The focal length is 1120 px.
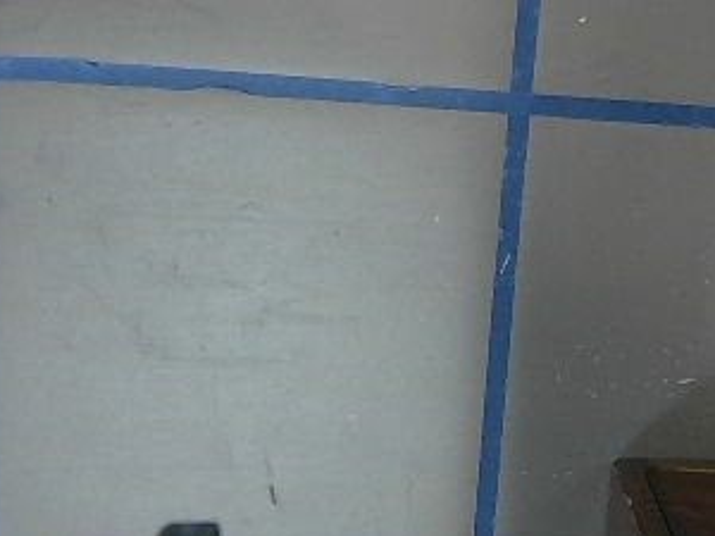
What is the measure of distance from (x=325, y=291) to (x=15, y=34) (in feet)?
0.57

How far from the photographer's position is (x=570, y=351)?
0.51 meters

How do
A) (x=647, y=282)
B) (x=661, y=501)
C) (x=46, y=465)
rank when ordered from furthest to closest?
1. (x=46, y=465)
2. (x=647, y=282)
3. (x=661, y=501)

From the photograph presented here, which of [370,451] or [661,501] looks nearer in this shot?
[661,501]

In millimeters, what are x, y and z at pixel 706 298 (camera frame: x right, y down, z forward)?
(160, 14, 499)

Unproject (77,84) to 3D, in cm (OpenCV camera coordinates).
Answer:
(-12.2, -8.1, 50.4)

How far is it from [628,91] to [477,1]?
7.7 cm

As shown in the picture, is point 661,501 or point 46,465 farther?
point 46,465

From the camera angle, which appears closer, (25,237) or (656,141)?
(656,141)

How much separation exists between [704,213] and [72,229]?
285 mm

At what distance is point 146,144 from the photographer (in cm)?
50.7

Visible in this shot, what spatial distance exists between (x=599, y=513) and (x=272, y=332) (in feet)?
0.58

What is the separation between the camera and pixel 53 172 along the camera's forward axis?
0.51 m

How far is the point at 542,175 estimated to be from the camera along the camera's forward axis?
0.49 meters

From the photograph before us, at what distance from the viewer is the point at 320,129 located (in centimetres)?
49.9

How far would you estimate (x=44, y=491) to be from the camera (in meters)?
0.54

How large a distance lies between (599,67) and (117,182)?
22.0cm

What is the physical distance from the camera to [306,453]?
1.737 feet

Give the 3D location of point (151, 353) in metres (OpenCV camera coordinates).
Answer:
(-0.094, 0.039, 0.526)

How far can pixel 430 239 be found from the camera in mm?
504

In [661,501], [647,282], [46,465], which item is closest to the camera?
[661,501]

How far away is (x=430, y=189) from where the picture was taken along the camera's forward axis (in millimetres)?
500

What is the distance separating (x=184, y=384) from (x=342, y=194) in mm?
116
